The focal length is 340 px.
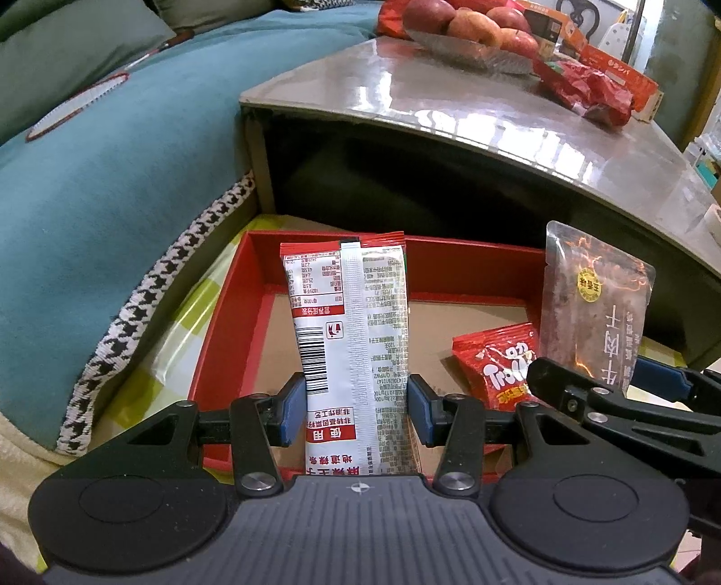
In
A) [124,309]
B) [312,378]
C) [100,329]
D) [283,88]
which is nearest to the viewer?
[312,378]

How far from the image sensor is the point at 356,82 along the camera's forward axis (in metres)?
0.289

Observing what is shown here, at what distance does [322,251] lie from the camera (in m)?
0.153

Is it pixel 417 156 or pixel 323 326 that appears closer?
pixel 323 326

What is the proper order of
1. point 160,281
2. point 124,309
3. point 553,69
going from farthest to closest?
1. point 553,69
2. point 160,281
3. point 124,309

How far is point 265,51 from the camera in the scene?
35.2 centimetres

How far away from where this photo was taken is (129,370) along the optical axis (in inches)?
9.61

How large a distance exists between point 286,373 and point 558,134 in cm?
34.5

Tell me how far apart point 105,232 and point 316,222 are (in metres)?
0.235

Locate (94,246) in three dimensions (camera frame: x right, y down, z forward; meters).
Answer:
(-0.187, -0.041, 0.180)

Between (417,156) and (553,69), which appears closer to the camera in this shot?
(417,156)

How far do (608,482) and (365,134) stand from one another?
27.5cm

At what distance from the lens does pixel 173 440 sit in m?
0.069

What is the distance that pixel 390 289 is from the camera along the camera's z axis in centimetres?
15.2

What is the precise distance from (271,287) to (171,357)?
11.6 cm

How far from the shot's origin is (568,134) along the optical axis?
26.9 centimetres

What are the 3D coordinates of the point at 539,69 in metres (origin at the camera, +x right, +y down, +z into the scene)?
(0.241, -0.316, 0.324)

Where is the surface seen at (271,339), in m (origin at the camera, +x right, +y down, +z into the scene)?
(-0.077, 0.031, 0.282)

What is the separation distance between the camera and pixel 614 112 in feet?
0.934

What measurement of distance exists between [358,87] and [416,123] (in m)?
0.098

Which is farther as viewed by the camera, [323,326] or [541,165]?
[541,165]

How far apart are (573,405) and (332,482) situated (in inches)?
3.44

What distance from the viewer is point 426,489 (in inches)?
2.28
